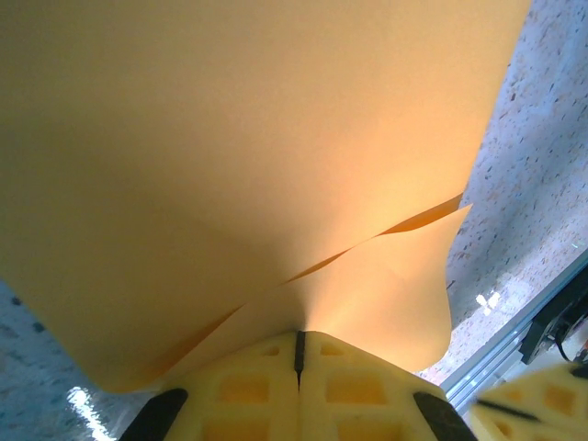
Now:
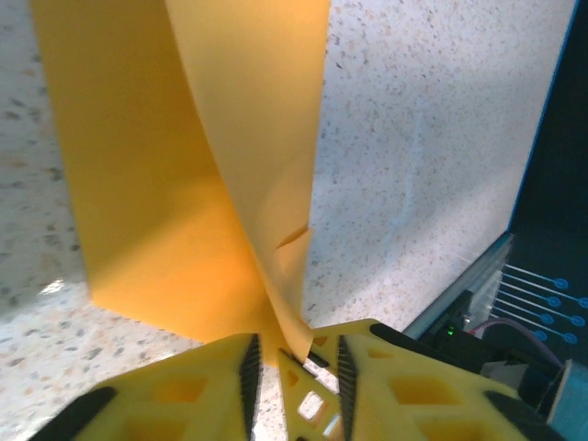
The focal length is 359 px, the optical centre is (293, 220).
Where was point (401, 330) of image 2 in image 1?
[555, 274]
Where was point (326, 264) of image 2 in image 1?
[478, 227]
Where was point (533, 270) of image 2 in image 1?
out of view
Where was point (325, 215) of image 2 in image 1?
[488, 157]
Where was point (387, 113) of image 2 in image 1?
out of view
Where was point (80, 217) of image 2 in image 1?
[29, 279]
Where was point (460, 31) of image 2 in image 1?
out of view
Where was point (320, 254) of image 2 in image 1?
[471, 218]
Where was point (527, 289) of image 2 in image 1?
out of view
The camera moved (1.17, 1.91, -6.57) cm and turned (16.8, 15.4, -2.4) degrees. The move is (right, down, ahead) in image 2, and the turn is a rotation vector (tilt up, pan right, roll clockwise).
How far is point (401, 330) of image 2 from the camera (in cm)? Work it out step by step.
In image 1: (555, 274)
Lens distortion: small
Without the rotation = (555, 274) rotated by (-16.8, -15.4, 2.4) degrees = (440, 383)
Parallax in y = 383 − 330 = 53 px
Pixels from centre = 383 − 220 = 163 px
Depth = (focal length × move down − pixels from centre × move ahead) / parallax = (359 × 1.91 − 163 × (-6.57)) / 53 = (685.69 − (-1070.91)) / 53 = 1756.6 / 53 = 33.1 cm
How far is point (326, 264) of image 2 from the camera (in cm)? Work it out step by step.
In image 1: (478, 227)
Lens distortion: small
Without the rotation = (478, 227) rotated by (-16.8, -15.4, 2.4) degrees = (371, 336)
Parallax in y = 336 − 264 = 72 px
Pixels from centre = 336 − 220 = 116 px
Depth = (focal length × move down − pixels from centre × move ahead) / parallax = (359 × 1.91 − 116 × (-6.57)) / 72 = (685.69 − (-762.12)) / 72 = 1447.81 / 72 = 20.1 cm
